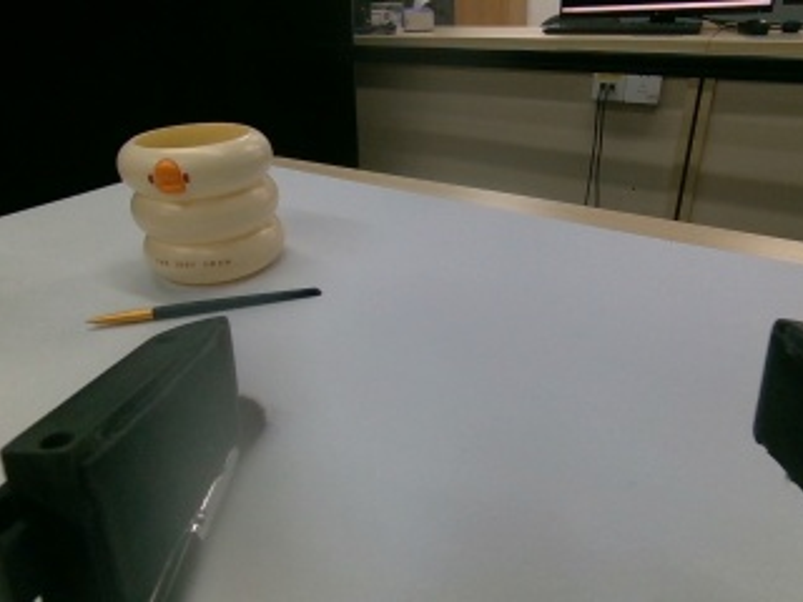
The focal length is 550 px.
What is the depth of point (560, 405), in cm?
27.4
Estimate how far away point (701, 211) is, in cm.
148.6
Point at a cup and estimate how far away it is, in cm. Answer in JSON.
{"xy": [194, 166], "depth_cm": 35.0}
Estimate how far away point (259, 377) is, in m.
0.30
